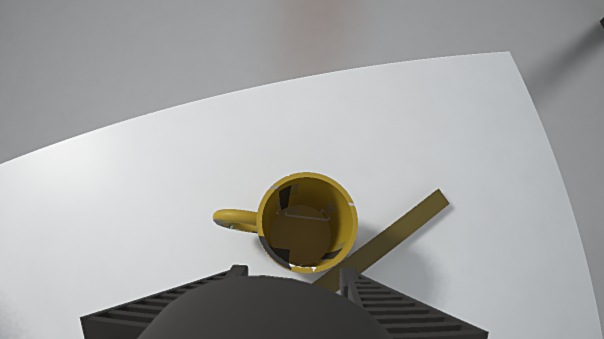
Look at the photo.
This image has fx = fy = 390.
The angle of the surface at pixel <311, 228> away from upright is 90 degrees.
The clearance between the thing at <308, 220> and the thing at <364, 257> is 0.4 inches.
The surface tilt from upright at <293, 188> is 2 degrees.
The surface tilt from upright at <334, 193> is 2 degrees.
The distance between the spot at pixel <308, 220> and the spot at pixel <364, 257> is 2.4 inches.
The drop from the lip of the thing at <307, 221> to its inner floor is 2.9 inches.
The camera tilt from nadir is 18 degrees.
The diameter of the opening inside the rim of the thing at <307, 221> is 2.5 inches.
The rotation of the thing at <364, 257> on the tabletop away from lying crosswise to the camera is 35 degrees.
